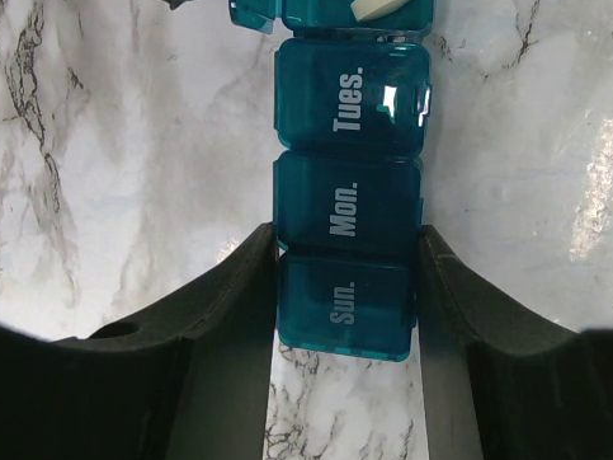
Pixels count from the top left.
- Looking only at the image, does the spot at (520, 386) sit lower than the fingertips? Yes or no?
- Yes.
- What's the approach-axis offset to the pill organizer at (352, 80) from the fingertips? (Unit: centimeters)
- About 1.6 cm.
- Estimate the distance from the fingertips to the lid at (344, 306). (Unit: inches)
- About 0.8 in.
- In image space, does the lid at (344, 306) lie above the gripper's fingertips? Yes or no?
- No.
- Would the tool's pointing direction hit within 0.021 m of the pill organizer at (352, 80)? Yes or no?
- No.
